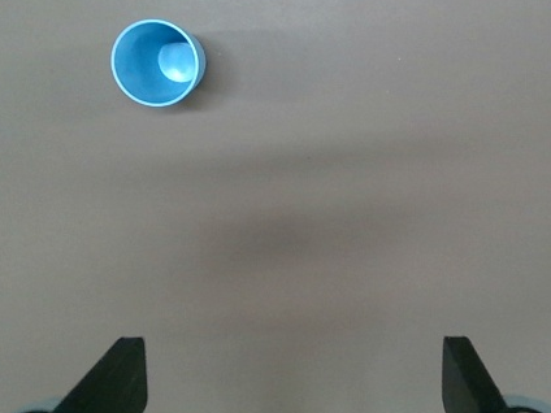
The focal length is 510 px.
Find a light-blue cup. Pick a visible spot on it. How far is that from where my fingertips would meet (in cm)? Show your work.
Where the fingertips would meet: at (296, 347), depth ≈ 16.4 cm
Light-blue cup: at (157, 60), depth ≈ 55.7 cm
Forward = object depth - fingertip depth = 55.7 - 16.4 = 39.3 cm
Right of the fingertips ≈ -17.8 cm
Down from the fingertips ≈ -17.0 cm
Straight-line distance = √(forward² + right² + down²) = √(39.3² + (-17.8)² + (-17.0)²) = 46.4 cm
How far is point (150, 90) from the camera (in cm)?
51.5
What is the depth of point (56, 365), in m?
0.647
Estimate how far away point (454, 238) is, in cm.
63.6
